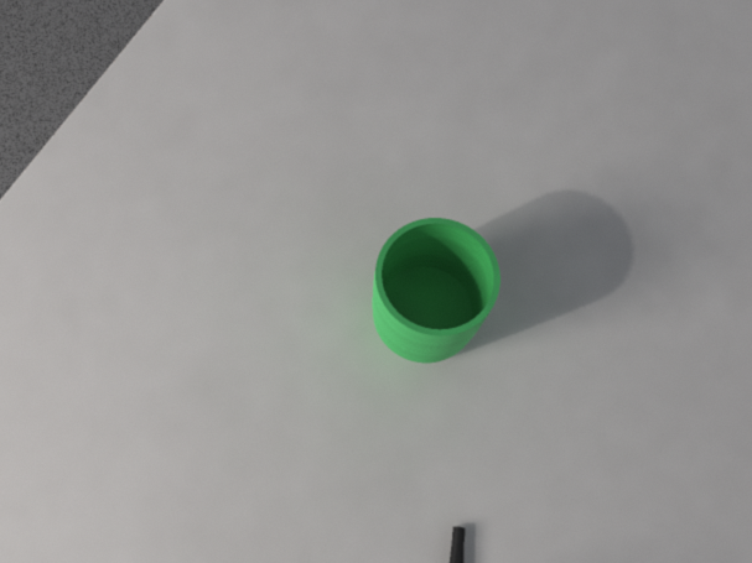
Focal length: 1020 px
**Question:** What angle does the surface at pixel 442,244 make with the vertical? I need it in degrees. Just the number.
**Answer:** 2

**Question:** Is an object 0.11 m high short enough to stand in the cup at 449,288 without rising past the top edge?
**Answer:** no

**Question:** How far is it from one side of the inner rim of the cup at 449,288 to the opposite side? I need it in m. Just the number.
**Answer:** 0.06

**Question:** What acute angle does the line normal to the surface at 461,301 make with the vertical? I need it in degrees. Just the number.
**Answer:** 1

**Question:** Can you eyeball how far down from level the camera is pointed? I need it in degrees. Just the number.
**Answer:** 71

